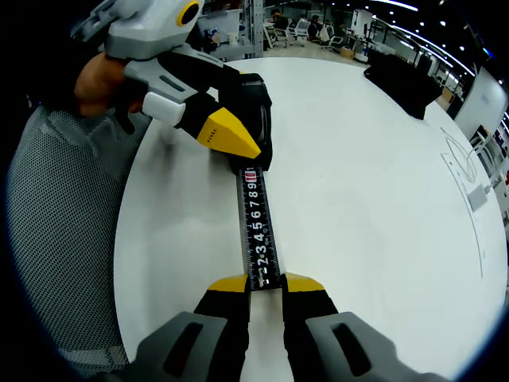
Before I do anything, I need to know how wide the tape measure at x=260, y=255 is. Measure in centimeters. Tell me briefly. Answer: I'd estimate 2.4 cm.
